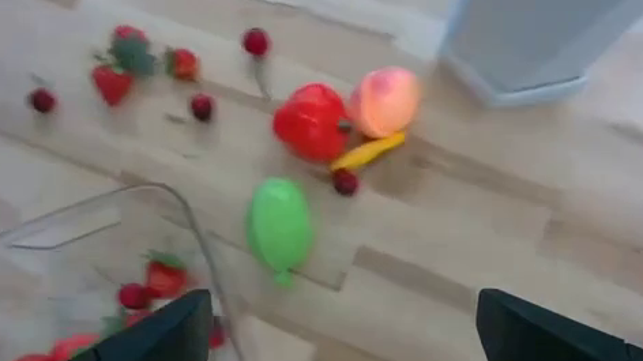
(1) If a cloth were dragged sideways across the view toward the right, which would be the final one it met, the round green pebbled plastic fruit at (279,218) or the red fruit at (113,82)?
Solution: The round green pebbled plastic fruit
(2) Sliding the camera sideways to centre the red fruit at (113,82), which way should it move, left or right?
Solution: Left
